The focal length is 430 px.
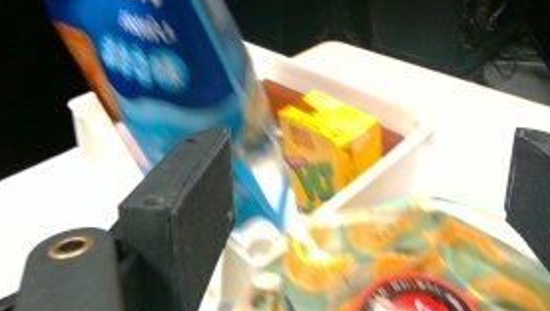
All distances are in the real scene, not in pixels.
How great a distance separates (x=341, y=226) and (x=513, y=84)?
1.711 metres

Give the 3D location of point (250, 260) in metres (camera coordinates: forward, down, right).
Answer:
(0.249, 0.058, -0.013)

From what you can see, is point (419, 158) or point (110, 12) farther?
point (419, 158)

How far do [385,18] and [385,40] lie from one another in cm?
9.0

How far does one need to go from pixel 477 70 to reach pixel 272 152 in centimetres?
176.1

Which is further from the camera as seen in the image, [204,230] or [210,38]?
[210,38]

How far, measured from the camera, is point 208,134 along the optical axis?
0.315ft

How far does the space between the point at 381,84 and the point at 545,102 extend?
4.247ft

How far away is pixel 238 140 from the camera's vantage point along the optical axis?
20.4cm

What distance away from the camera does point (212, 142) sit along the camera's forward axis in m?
0.091

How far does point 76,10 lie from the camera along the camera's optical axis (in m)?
0.213

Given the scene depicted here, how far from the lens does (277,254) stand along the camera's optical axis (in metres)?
0.250

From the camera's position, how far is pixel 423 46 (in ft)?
5.224

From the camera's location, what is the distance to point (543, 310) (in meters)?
0.241

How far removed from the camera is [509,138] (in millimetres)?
423

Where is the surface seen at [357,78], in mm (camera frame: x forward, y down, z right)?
(583, -106, 115)

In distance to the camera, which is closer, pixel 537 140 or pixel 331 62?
pixel 537 140

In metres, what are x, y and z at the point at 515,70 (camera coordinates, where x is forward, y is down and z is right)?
(1.713, -0.360, 1.025)

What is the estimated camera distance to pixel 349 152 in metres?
0.283

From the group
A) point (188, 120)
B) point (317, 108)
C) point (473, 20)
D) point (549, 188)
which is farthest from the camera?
point (473, 20)

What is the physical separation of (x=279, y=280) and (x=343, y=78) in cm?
21.8

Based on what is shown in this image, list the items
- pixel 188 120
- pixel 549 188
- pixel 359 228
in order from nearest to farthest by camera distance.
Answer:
pixel 549 188 < pixel 188 120 < pixel 359 228

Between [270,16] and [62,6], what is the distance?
1384 millimetres
